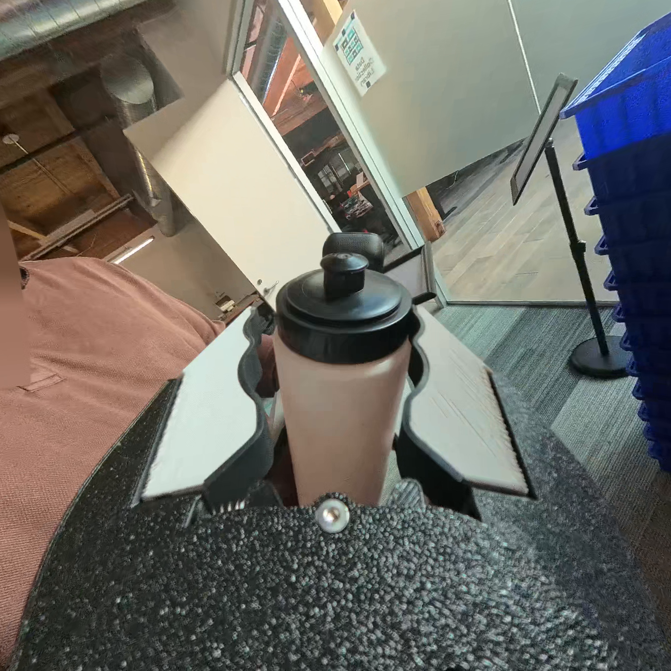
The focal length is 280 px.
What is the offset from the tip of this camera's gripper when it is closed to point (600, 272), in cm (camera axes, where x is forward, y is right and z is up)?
(148.1, 153.8, 35.4)

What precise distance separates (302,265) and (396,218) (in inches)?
40.41

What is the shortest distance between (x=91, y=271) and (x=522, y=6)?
1.559 m

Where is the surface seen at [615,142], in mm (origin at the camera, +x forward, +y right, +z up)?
(466, 463, 320)

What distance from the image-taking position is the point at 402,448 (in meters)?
0.076

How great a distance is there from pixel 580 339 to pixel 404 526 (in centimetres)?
181.0

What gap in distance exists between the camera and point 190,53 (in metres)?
2.208

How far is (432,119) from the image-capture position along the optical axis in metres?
1.450

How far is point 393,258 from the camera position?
4.097 metres

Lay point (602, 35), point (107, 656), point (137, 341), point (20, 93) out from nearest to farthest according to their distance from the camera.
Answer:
point (107, 656), point (137, 341), point (602, 35), point (20, 93)

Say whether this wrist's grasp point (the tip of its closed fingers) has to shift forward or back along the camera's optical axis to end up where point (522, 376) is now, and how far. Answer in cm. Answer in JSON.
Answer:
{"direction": "forward", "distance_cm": 128.1}

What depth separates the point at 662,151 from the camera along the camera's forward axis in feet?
1.436

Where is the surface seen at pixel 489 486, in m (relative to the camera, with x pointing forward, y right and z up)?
(0.061, 0.033, -0.033)

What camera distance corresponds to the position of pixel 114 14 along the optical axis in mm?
1924

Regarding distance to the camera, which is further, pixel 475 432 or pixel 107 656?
pixel 475 432

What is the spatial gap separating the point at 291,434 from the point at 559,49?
1.561 m

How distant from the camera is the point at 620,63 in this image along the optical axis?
55.1 centimetres

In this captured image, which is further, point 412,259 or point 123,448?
point 412,259

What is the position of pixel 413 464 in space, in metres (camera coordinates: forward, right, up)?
(0.071, 0.020, -0.033)

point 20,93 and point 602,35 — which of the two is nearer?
point 602,35

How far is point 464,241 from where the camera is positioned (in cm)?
307.3

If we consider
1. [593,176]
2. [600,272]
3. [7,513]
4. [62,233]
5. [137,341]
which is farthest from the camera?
[62,233]

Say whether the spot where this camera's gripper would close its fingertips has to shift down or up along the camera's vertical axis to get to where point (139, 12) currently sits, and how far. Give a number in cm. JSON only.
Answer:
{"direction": "up", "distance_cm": 227.6}

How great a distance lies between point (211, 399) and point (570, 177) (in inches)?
151.75

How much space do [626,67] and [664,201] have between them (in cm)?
33.8

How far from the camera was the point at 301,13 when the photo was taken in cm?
156.6

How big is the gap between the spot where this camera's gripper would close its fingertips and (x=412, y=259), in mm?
550
